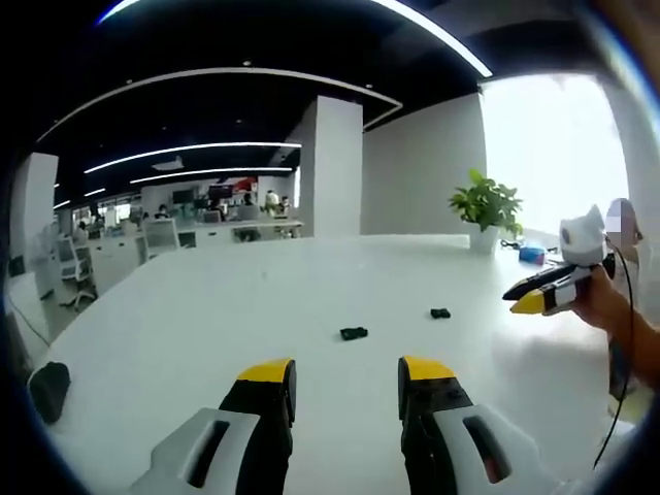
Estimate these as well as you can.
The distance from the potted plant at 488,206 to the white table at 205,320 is 99cm.
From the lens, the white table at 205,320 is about 26cm away.
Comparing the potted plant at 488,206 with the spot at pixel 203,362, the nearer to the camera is the spot at pixel 203,362.
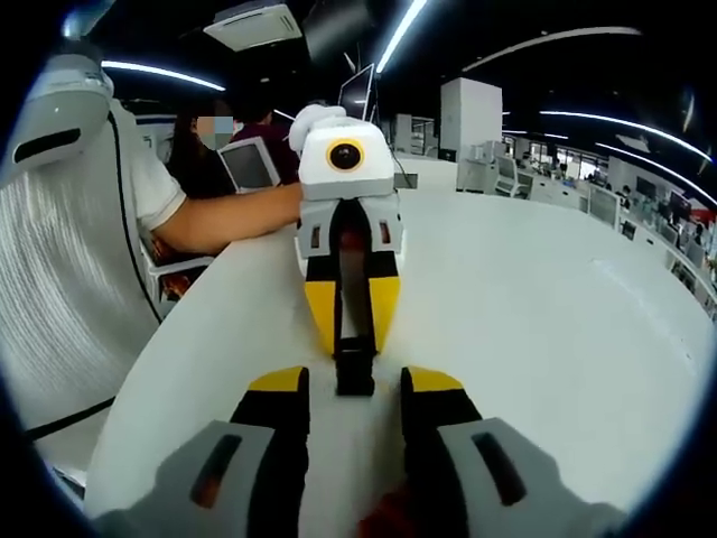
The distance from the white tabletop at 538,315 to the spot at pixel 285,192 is 33cm.
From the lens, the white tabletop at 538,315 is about 16cm away.
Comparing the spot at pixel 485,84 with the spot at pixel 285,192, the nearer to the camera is the spot at pixel 285,192.
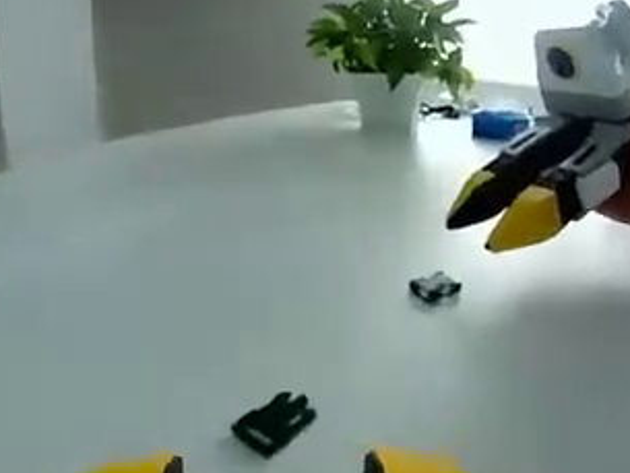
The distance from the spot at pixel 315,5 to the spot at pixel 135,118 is 153cm.
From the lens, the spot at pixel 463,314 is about 23cm away.
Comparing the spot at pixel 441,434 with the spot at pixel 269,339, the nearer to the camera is the spot at pixel 441,434.
